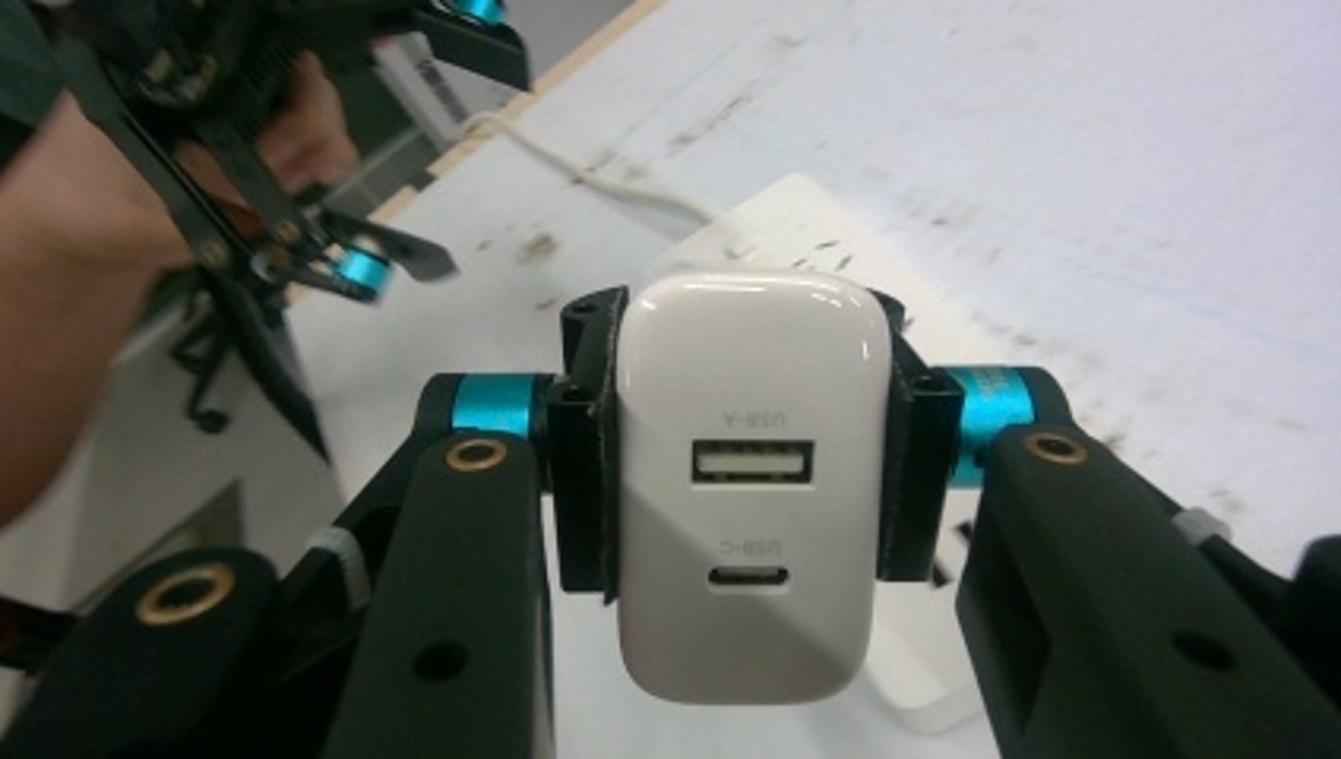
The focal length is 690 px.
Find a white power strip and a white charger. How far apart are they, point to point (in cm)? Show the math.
White power strip: at (789, 229), depth ≈ 29.0 cm
White charger: at (751, 355), depth ≈ 8.8 cm
Gap across the image ≈ 7.2 cm
Depth gap = 29.0 - 8.8 = 20.2 cm
Distance = √(gap across the image² + depth gap²) = √(7.2² + 20.2²) = 21.4 cm
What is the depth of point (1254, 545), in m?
0.182
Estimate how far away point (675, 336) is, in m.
0.088
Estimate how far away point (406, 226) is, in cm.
51.8
